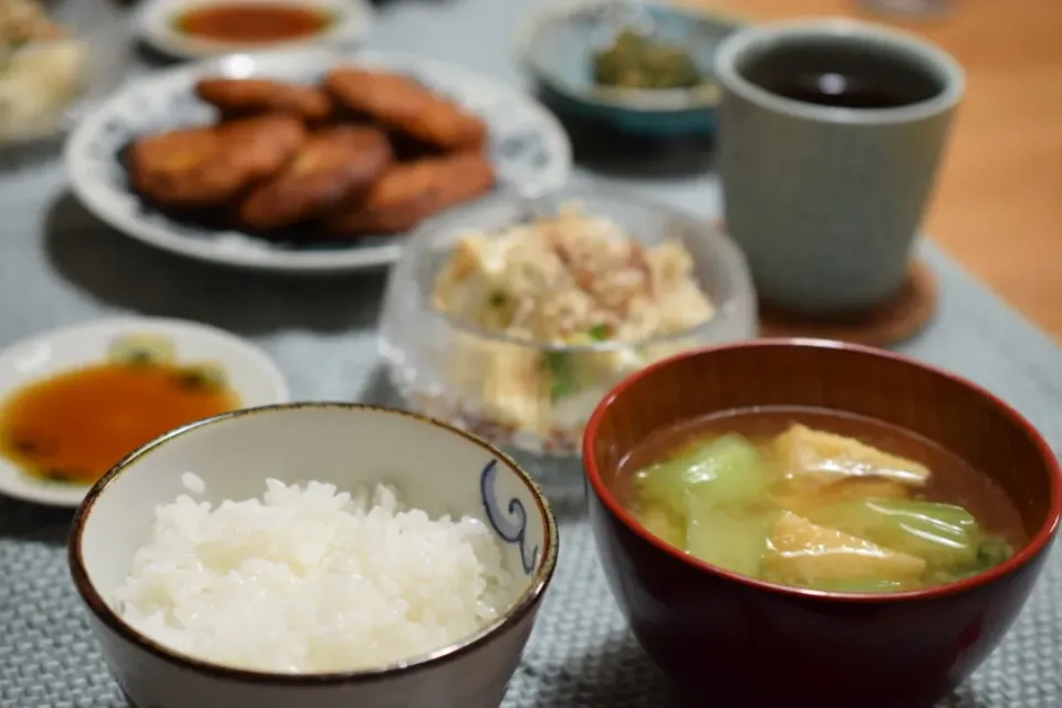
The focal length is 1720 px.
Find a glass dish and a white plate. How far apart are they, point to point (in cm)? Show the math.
Glass dish: pixel (480, 355), depth ~ 51.2 cm
White plate: pixel (176, 106), depth ~ 68.9 cm
Offset in the image plane ~ 16.1 cm
Depth offset = 68.9 - 51.2 = 17.7 cm
Straight-line distance = sqrt(offset in the image plane**2 + depth offset**2) = sqrt(16.1**2 + 17.7**2) = 23.9 cm
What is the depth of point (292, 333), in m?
0.583
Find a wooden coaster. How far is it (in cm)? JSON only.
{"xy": [866, 322], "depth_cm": 60.1}
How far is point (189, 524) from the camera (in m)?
0.421
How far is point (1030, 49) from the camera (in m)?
0.868
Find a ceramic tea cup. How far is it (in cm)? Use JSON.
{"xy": [831, 155], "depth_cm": 56.6}
